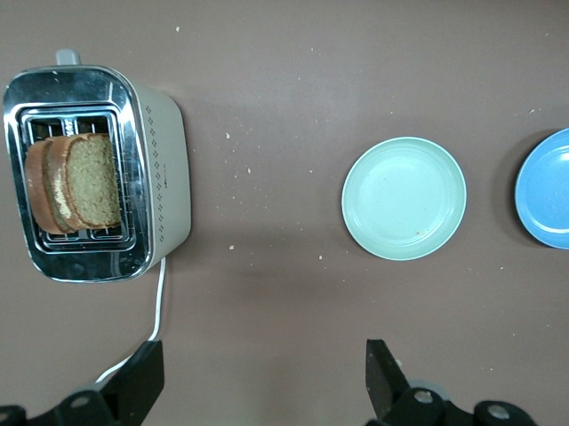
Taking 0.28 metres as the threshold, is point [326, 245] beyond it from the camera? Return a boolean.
true
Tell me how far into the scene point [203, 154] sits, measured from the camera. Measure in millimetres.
The depth is 562 millimetres.
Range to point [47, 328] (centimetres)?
That's 62.0 centimetres.
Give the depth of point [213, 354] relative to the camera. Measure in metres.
That's 0.624 metres.
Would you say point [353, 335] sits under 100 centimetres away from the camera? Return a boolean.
true
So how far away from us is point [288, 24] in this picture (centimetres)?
52.6 centimetres, roughly.
